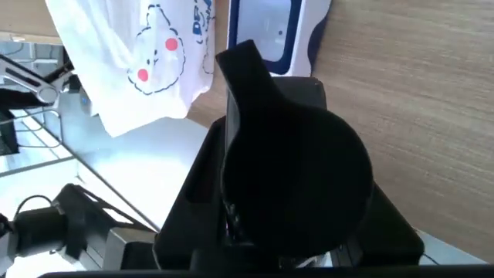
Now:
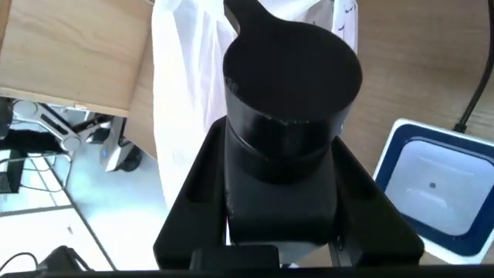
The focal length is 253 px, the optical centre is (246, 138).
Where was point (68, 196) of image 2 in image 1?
[67, 149]
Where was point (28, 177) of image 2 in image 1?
[23, 138]
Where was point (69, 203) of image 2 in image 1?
[70, 155]
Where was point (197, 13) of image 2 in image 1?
out of view
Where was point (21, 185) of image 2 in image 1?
[19, 145]
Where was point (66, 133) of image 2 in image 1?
[39, 84]
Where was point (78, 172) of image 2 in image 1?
[69, 126]
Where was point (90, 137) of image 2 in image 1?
[66, 87]
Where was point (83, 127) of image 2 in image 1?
[55, 77]
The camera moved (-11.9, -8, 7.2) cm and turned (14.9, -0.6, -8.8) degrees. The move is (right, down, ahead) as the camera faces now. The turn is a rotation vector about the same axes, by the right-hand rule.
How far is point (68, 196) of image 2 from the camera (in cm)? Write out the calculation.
Same point in image 1: (67, 149)
Lens distortion: small
Corrected for the turn = (67, 149) rotated by (-14.9, 0.6, 8.8) degrees = (61, 188)
Parallax in y = 188 - 196 = -8 px, too small to triangulate
Depth ≈ 255.4 cm
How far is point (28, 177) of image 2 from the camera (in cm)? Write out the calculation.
Same point in image 1: (23, 138)
Lens distortion: small
Corrected for the turn = (23, 138) rotated by (-14.9, 0.6, 8.8) degrees = (22, 170)
Parallax in y = 170 - 177 = -7 px, too small to triangulate
Depth ≈ 256.9 cm
